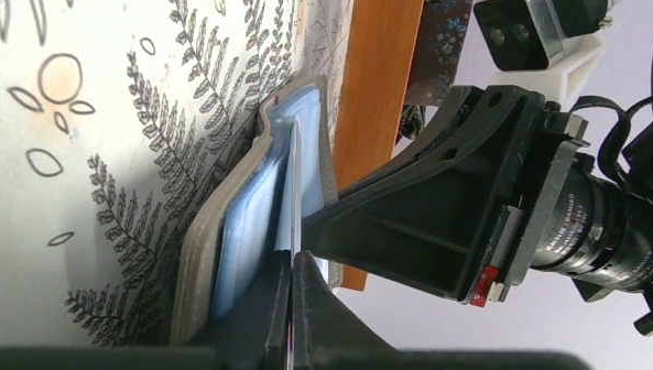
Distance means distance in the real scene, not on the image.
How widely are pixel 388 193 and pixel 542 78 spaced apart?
0.10 m

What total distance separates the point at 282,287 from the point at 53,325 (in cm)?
5.0

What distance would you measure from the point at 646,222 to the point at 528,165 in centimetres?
8.2

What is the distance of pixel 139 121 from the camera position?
0.08 meters

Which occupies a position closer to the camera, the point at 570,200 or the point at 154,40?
the point at 154,40

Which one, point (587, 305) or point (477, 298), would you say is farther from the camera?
point (587, 305)

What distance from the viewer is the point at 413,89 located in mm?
373

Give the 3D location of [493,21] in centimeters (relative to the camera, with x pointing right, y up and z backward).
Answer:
(8.6, 8.4, -25.0)

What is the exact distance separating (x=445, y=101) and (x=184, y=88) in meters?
0.19

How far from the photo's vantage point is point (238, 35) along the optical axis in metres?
0.12

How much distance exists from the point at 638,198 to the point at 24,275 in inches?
10.97

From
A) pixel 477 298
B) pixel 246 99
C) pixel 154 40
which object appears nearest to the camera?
pixel 154 40

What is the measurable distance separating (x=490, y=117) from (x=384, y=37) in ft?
0.53

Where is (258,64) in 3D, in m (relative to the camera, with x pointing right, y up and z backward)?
(-0.021, 0.036, -0.143)

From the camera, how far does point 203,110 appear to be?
0.11 metres

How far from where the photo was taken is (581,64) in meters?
0.23

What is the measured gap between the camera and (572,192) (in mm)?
234

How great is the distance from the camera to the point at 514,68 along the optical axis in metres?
0.26

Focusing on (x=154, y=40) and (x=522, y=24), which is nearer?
(x=154, y=40)

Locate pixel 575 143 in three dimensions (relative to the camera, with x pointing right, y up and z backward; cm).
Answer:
(10.7, 1.8, -21.1)

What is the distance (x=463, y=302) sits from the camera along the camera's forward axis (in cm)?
21.9

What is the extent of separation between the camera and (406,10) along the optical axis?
1.124 feet

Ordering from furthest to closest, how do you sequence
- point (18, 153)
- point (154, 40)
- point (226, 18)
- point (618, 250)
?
1. point (618, 250)
2. point (226, 18)
3. point (154, 40)
4. point (18, 153)
